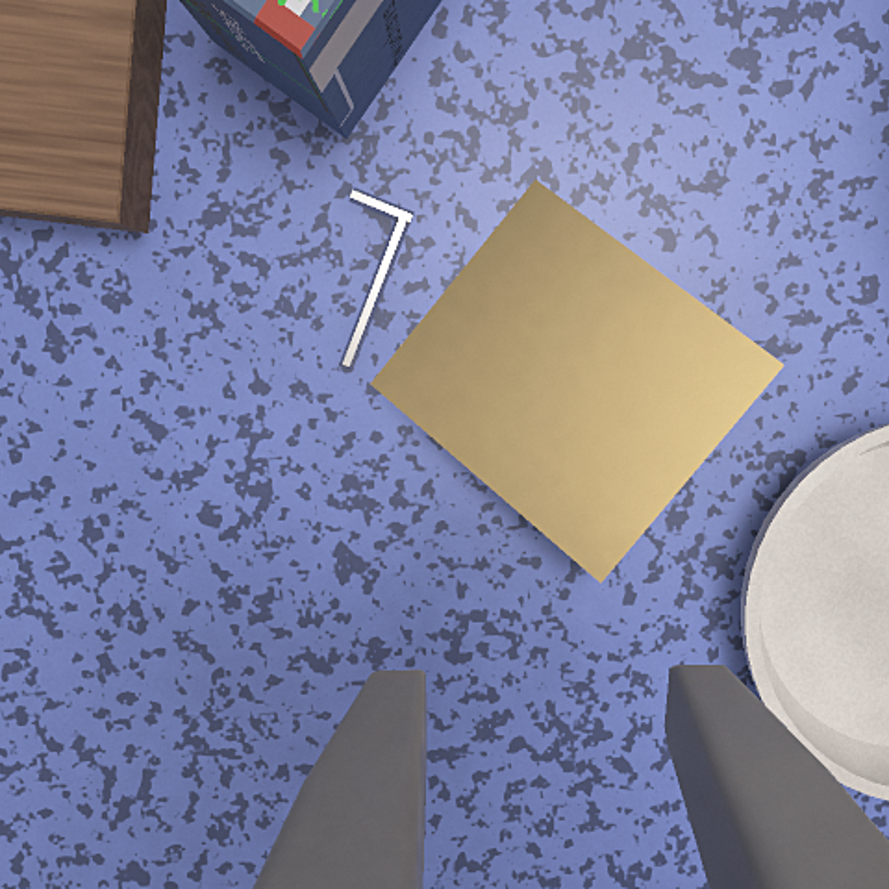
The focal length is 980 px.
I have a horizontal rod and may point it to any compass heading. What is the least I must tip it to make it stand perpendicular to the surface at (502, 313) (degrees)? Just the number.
70
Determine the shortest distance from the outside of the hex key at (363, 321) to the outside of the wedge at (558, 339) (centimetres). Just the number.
0.5
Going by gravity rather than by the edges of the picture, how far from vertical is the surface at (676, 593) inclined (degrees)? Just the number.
90
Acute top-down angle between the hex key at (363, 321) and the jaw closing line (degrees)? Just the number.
68
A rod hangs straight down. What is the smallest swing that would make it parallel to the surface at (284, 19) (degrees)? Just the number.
90
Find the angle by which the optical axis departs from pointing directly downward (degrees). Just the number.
6
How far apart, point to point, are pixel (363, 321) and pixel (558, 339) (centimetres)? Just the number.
4.3
